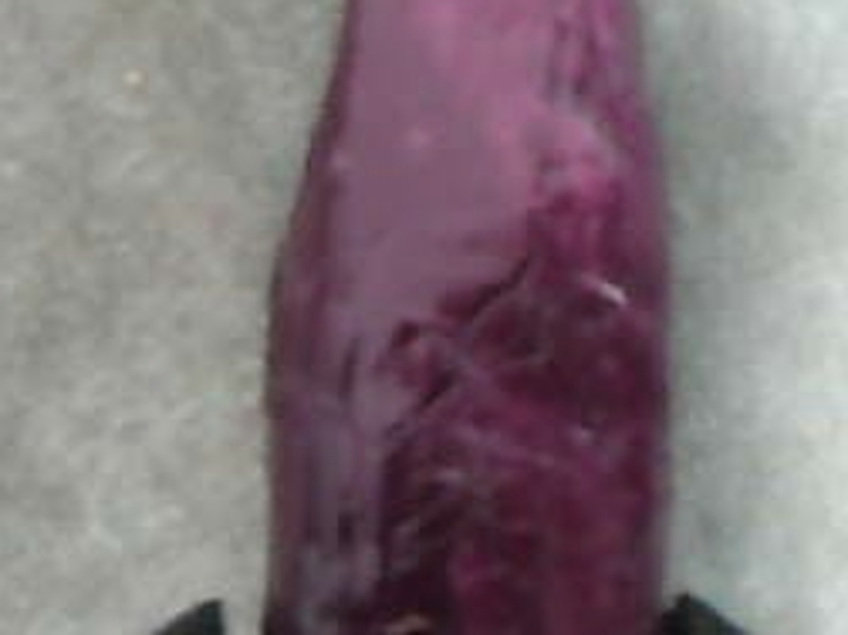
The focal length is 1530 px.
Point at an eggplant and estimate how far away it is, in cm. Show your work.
Pixel: (467, 369)
Opposite edges: (268, 337), (663, 337)
Apparent size = 663 - 268 = 395 px
Real size ≈ 2.9 cm
Depth = focal length × real size / apparent size = 1530 × 2.9 / 395 = 11.2 cm
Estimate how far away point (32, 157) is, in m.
0.153
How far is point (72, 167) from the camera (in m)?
0.153
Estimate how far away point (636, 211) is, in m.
0.111
